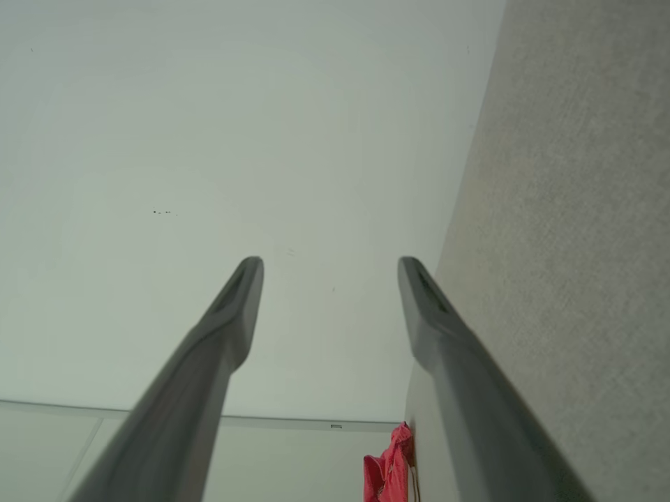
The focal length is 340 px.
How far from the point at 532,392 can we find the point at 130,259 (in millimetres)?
789

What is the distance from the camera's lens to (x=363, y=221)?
0.670m

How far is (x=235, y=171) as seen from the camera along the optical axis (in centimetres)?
61.4

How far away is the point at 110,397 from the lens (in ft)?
3.724

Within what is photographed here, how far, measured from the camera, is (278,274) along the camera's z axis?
766mm

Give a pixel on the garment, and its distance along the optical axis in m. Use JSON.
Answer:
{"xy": [389, 470], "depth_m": 0.587}

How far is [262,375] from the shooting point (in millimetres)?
1015

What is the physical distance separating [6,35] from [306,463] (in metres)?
1.225

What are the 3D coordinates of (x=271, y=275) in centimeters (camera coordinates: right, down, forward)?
(-14.5, 5.5, 76.4)

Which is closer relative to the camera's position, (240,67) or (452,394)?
(452,394)

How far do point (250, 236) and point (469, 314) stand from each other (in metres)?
0.478

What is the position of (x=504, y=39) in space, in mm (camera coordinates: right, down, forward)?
(154, -193, 305)

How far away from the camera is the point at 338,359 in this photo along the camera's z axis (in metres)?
0.952

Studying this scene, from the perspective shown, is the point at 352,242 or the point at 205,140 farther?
the point at 352,242

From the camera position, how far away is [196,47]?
1.620 feet

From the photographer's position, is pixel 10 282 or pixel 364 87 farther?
pixel 10 282

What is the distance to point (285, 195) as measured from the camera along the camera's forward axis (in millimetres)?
641

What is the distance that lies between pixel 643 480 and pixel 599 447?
0.026 metres
